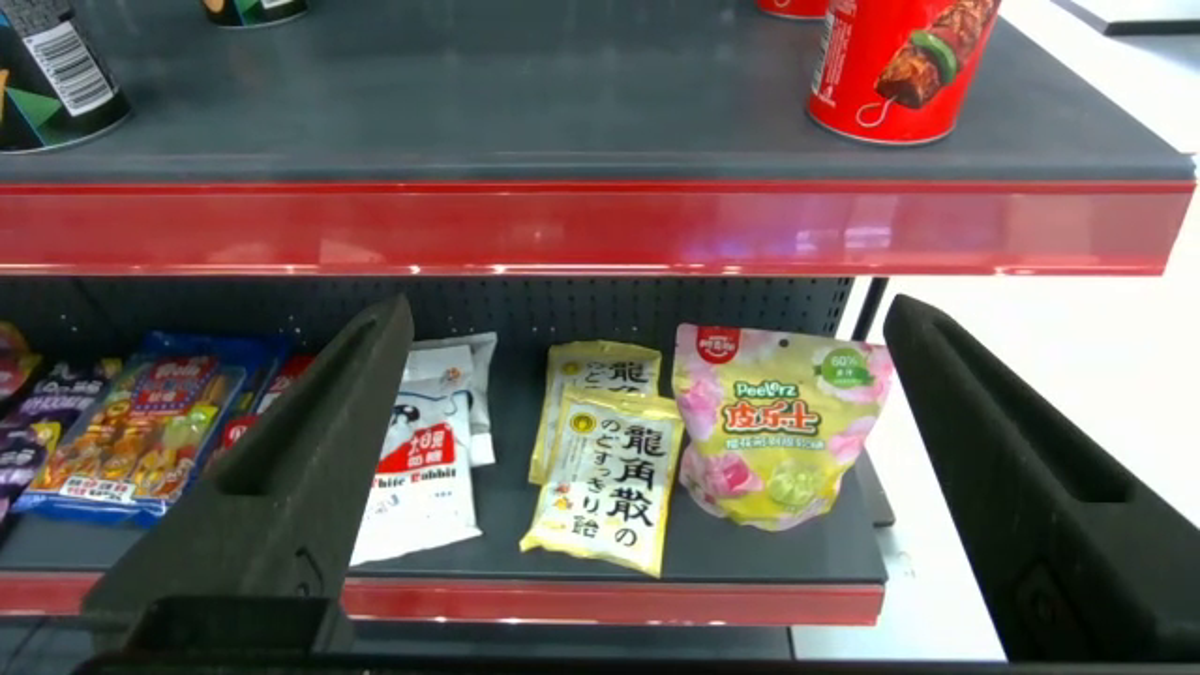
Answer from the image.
Tapping the white packet at (422, 467) on its left side as the camera sees it: will that move the white packet at (422, 467) away from the pink-and-green packet at (773, 441)?
Answer:
no
Suppose the white packet at (422, 467) and the pink-and-green packet at (773, 441) swapped positions. From the camera's view, which side of the pink-and-green packet at (773, 441) would the white packet at (422, 467) sit on, right or left?
Answer:
right
